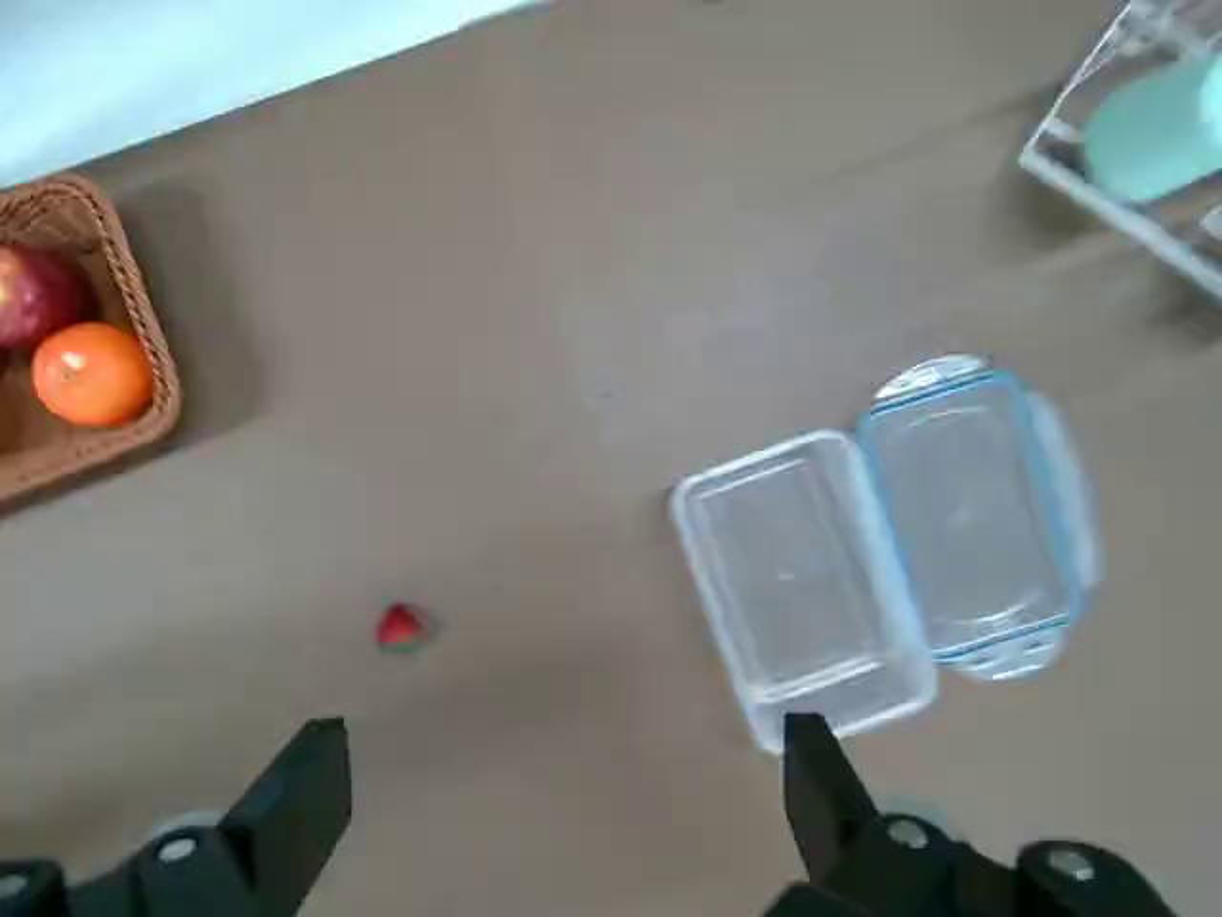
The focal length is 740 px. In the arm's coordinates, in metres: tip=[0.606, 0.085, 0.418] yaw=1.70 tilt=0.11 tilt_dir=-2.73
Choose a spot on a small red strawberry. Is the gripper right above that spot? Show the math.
Small red strawberry: pixel (401, 629)
Spot straight below the gripper: (621, 530)
Gap right in the picture ≈ -0.164 m
Gap up in the picture ≈ -0.072 m
Picture right, in the arm's axes = (cos(yaw), sin(yaw)) = (cos(1.70), sin(1.70)) = (-0.129, 0.992)
Picture up, in the arm's axes = (-sin(yaw), cos(yaw)) = (-0.992, -0.129)
Move = gap right × picture right + gap up × picture up = -0.164 × (-0.129, 0.992) + (-0.072) × (-0.992, -0.129) = (0.093, -0.153) m
New position = tip + move = (0.606, 0.085) + (0.093, -0.153) = (0.699, -0.068) m
Distance to move = √(0.093² + (-0.153)²) = 0.179 m
Lined up (within 0.02 m)? 0.179 ≥ 0.02, so no
